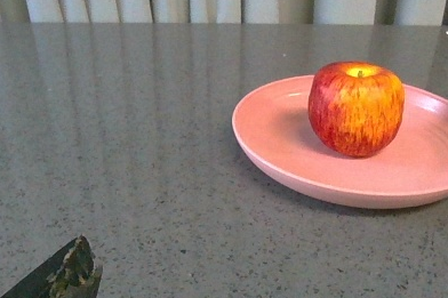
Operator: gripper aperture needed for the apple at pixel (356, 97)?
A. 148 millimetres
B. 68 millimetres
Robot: B.
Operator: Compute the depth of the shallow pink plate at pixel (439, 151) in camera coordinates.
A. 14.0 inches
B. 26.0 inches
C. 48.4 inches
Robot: A.
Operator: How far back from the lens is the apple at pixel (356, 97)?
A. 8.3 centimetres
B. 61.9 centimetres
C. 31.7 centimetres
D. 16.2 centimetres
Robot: C.
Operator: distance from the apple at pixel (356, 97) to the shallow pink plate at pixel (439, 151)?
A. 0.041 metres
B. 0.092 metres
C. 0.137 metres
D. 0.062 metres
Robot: B.
